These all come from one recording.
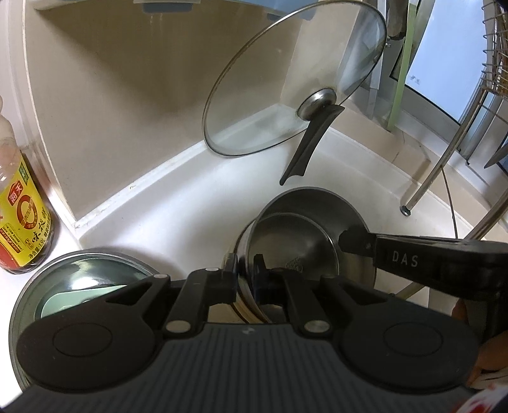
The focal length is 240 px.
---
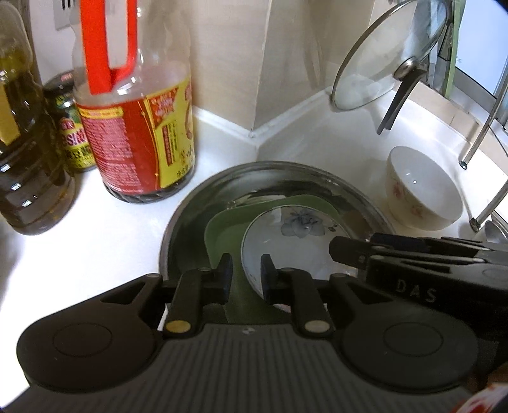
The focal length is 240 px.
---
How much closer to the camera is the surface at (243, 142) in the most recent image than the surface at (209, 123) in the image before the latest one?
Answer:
63 mm
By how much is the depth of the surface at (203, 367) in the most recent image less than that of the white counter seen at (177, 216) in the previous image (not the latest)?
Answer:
269 mm
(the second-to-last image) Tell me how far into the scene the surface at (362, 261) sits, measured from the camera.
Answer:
~179 mm
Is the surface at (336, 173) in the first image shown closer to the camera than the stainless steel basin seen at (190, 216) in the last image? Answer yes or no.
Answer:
no
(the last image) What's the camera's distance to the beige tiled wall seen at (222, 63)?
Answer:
~205 mm
